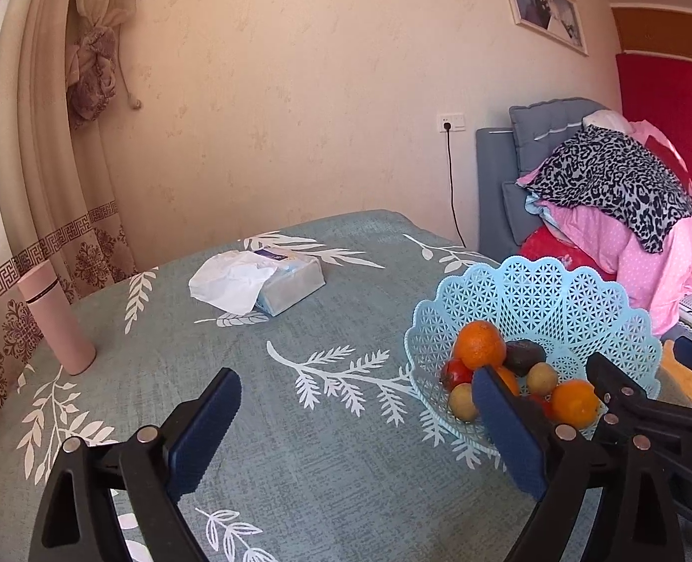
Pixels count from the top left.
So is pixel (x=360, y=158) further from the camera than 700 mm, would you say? yes
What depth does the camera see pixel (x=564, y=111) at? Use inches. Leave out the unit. 49.8
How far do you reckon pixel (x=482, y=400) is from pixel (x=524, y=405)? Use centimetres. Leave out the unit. 2.2
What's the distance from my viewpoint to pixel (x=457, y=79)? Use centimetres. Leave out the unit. 123.7
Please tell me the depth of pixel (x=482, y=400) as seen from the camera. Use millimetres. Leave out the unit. 99
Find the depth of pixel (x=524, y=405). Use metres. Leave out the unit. 0.079
